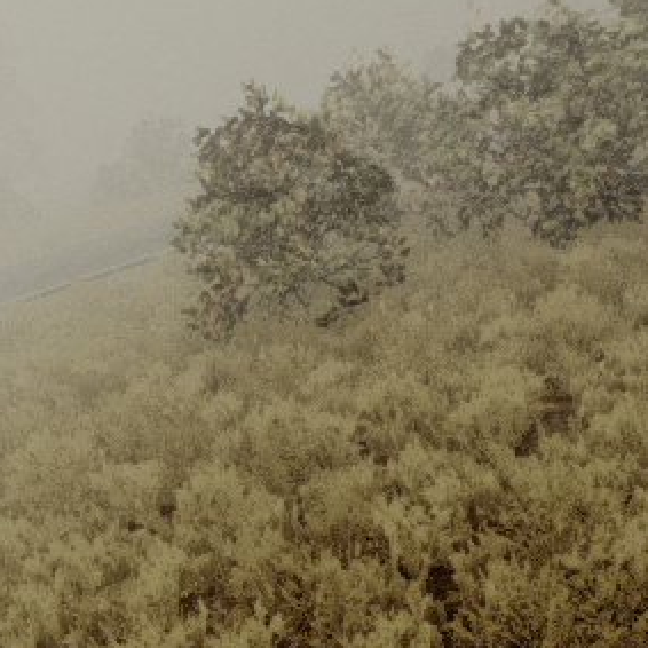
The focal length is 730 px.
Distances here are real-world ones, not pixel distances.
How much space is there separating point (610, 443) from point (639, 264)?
158 inches

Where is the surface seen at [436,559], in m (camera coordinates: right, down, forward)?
(0.69, 1.54, 4.83)

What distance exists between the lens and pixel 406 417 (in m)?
6.52

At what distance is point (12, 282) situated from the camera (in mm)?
17929

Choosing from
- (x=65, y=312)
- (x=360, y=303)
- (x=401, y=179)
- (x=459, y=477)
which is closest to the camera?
(x=459, y=477)

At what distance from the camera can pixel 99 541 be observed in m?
4.73

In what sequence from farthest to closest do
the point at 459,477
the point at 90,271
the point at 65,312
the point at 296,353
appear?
1. the point at 90,271
2. the point at 65,312
3. the point at 296,353
4. the point at 459,477

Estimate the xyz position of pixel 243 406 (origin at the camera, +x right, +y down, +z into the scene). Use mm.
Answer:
(-878, 882, 7615)

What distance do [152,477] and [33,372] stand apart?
4.54m

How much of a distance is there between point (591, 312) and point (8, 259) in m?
22.7

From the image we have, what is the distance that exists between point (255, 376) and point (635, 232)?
17.8 ft

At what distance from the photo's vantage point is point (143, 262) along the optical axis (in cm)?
1724

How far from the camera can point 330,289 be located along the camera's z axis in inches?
420

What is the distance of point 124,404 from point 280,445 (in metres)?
1.81

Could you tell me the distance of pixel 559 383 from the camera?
6857mm

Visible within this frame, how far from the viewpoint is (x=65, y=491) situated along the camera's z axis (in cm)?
625

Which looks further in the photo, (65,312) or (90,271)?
(90,271)

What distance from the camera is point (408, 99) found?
12.7 meters

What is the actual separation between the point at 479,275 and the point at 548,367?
2.30 metres

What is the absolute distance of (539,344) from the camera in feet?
23.4

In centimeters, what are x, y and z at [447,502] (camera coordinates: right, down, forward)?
(81, 125, 519)

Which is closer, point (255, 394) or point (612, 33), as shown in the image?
point (255, 394)
